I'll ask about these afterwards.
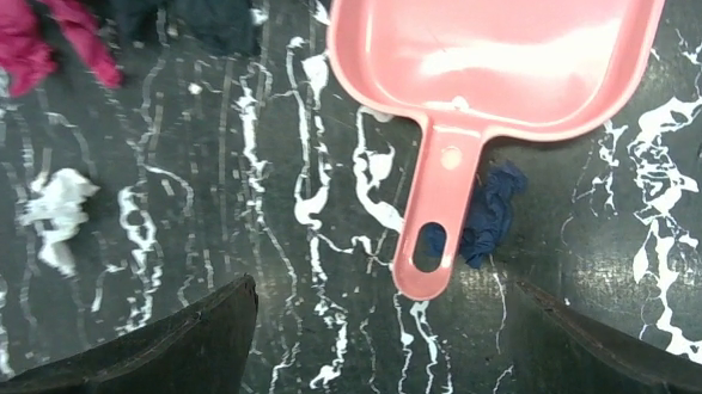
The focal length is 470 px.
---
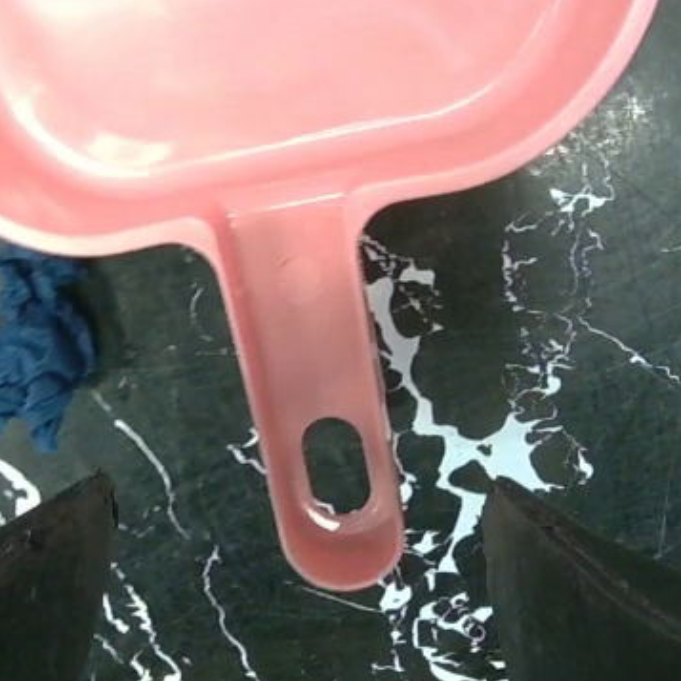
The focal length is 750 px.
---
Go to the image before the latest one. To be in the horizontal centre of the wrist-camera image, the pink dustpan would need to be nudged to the left.
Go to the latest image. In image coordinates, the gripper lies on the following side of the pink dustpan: right.
